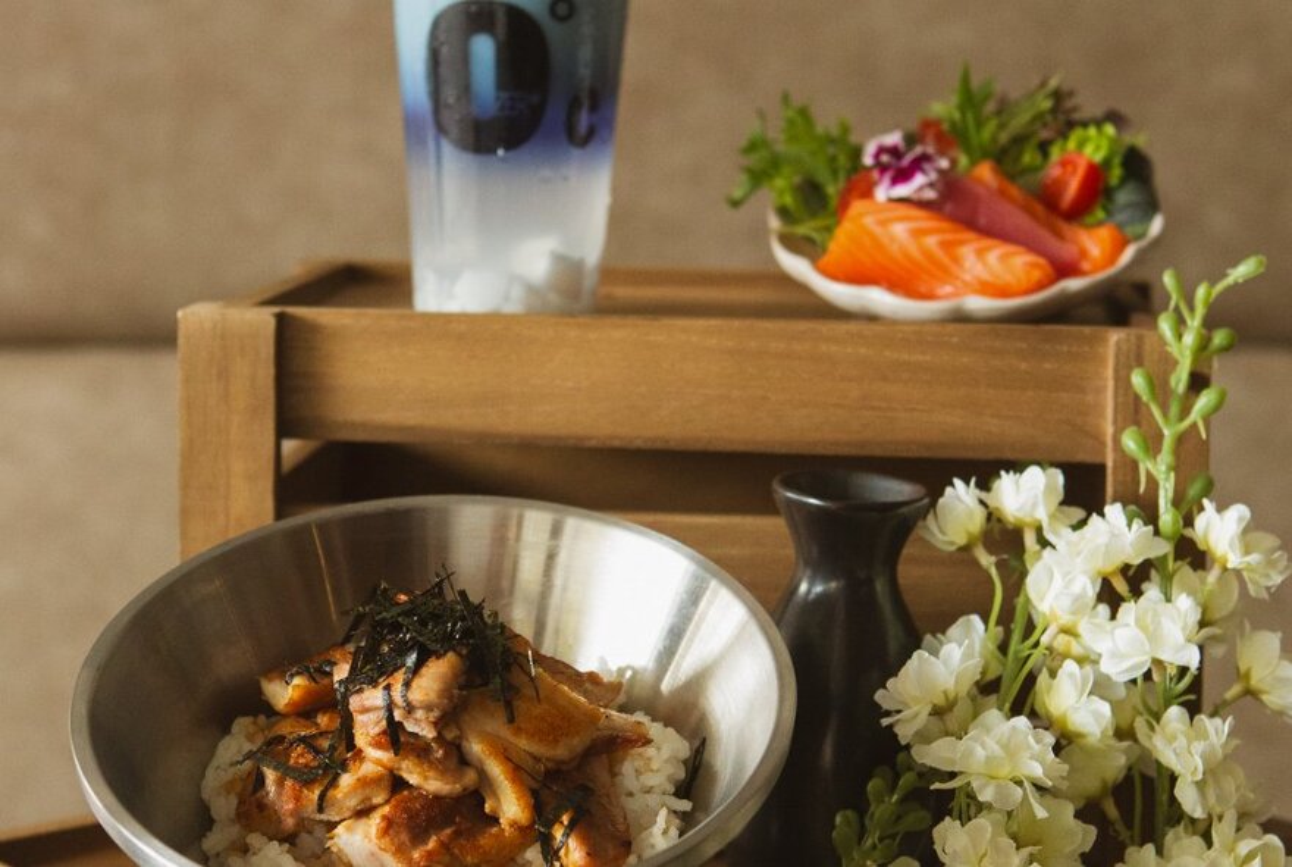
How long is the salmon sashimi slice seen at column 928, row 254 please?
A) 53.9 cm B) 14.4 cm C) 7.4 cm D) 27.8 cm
C
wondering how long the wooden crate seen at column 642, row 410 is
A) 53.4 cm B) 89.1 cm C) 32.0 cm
C
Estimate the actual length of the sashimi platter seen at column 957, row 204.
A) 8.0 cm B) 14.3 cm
B
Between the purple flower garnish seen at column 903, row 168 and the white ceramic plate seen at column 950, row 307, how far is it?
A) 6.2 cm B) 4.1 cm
A
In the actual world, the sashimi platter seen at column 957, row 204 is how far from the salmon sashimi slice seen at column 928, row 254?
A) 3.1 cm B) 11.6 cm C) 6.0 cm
A
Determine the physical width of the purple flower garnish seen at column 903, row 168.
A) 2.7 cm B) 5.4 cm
A
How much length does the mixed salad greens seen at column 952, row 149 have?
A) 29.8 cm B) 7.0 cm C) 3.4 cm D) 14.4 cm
D
